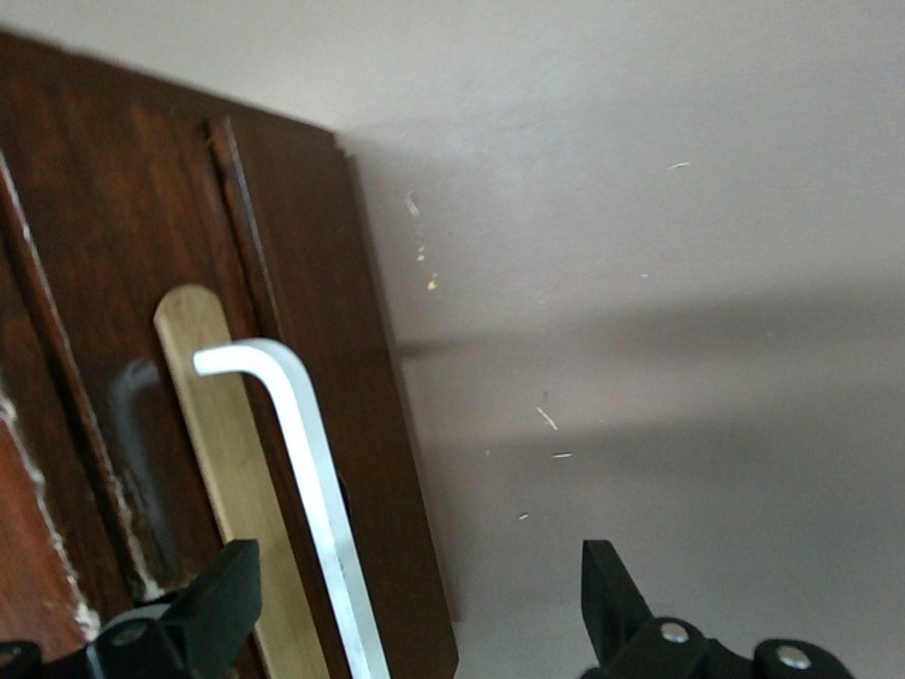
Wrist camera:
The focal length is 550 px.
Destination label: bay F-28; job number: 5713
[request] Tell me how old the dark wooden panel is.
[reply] Can't tell from the photo
[request] How far is the handle at (304, 467) from the tool's pointing line, up or down, in the wrist camera image? (in mm)
[reply] up by 25
[request] Looking at the image, how far left or right of the fingertips is the handle at (304, 467)? (in mm)
[reply] left by 36
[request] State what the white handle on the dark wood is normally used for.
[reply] Opening and closing a door
[request] How far from the camera would you say the handle at (304, 467) is? (in mm) Number only.
[reply] 167
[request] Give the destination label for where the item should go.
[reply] The destination label is bay F-28.
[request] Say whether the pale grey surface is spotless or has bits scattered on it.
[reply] Bits scattered on it
